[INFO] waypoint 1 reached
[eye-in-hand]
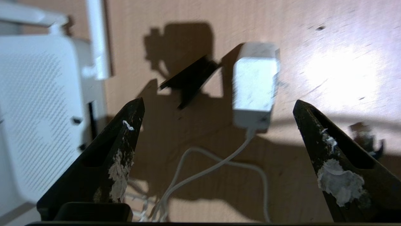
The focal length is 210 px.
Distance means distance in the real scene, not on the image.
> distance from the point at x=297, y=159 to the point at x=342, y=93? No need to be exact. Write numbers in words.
three inches
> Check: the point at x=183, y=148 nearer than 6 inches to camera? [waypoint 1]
no
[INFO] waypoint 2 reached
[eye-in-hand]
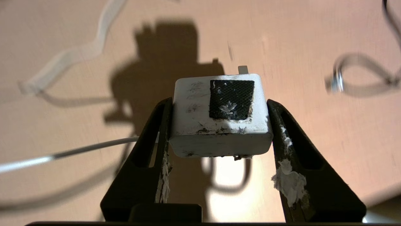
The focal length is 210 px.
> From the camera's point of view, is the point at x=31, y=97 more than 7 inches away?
yes
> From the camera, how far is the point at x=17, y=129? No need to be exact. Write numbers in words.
ten inches
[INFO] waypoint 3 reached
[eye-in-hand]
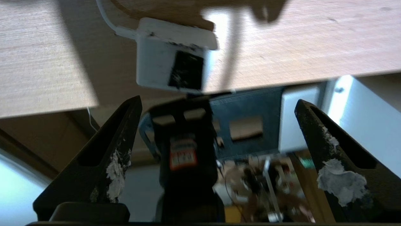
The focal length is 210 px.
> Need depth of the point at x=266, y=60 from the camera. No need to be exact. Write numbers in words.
eight inches
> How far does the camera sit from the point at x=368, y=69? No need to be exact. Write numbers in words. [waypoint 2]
ten inches
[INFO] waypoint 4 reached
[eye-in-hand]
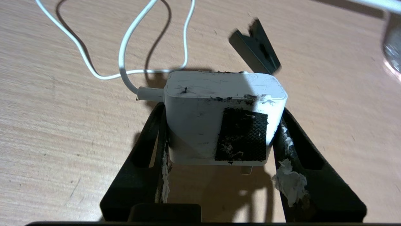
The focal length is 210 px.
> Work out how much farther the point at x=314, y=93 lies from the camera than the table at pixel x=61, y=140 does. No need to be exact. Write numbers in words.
two inches
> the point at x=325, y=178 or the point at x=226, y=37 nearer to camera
the point at x=325, y=178
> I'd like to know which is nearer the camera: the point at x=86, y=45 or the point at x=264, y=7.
the point at x=86, y=45
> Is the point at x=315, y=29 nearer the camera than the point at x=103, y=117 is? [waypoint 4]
no
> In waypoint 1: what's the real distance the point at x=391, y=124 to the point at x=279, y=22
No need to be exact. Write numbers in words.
five inches
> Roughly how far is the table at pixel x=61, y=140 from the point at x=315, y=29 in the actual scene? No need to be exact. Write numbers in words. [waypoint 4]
thirteen inches
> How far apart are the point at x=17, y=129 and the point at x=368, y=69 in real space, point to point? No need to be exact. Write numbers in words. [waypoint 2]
eighteen inches
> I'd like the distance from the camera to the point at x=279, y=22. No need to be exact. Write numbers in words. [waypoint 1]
eight inches
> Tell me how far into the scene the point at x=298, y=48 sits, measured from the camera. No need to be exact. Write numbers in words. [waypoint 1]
eight inches
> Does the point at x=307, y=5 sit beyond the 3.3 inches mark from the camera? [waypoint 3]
yes
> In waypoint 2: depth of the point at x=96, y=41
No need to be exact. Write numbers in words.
ten inches
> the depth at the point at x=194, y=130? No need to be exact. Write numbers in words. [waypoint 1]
ten inches
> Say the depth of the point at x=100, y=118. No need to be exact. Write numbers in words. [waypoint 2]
ten inches
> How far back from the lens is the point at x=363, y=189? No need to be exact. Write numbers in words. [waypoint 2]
ten inches
